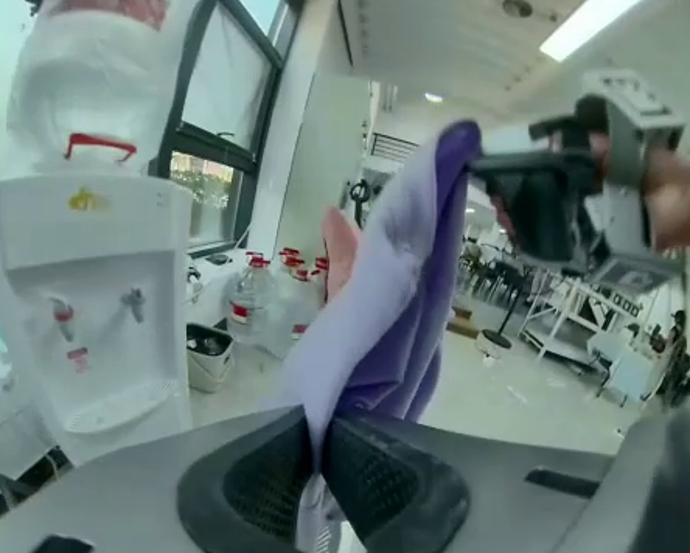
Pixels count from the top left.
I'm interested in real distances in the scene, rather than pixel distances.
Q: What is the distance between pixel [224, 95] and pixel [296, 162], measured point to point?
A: I get 0.67 m.
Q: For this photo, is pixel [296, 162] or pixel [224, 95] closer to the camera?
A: Pixel [224, 95] is nearer.
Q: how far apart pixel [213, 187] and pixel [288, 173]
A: Looks like 0.54 m.
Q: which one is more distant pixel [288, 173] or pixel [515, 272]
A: Pixel [515, 272] sits farther back.
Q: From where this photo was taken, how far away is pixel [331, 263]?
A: 1.18 m.
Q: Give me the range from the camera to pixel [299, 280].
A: Somewhere near 1.17 m.
